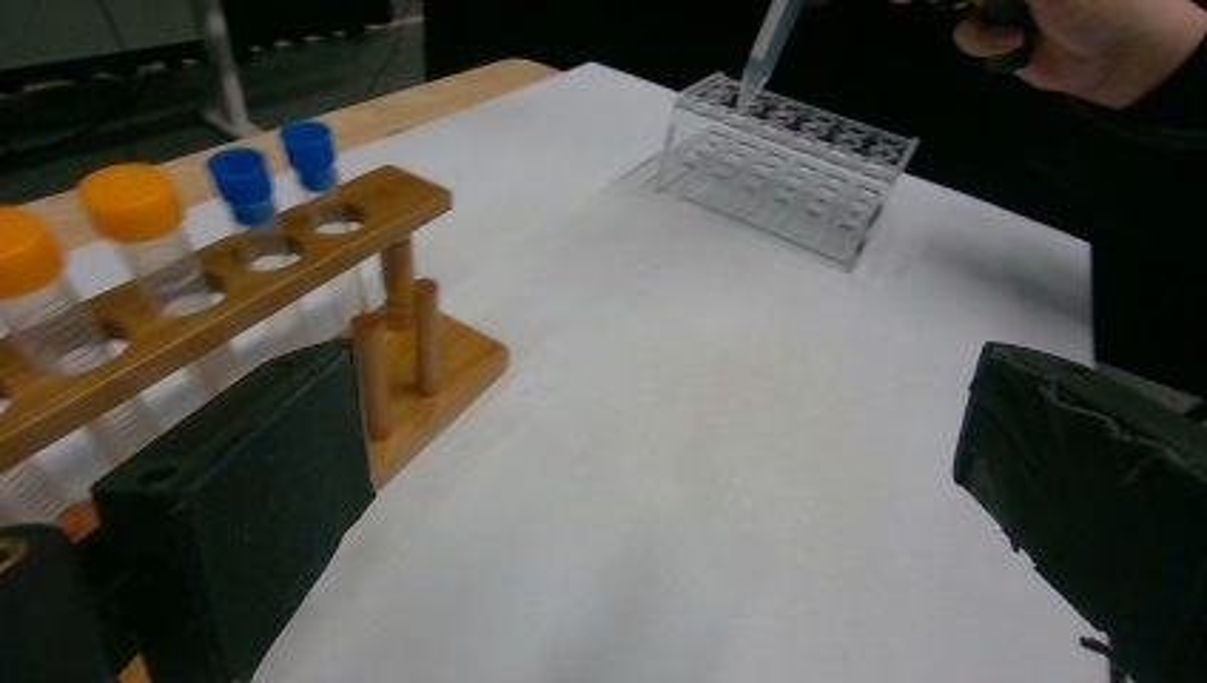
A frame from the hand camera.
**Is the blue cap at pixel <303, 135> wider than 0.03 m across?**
no

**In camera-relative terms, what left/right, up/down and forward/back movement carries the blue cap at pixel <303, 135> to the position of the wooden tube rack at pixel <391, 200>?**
right by 0.014 m, down by 0.012 m, forward by 0.043 m

